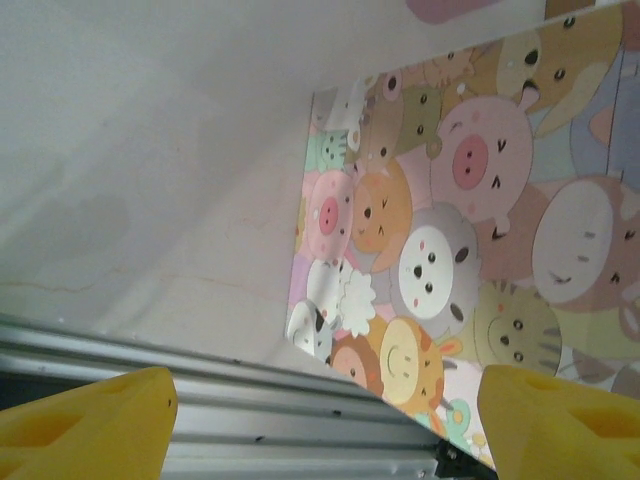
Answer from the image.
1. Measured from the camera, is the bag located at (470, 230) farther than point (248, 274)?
No
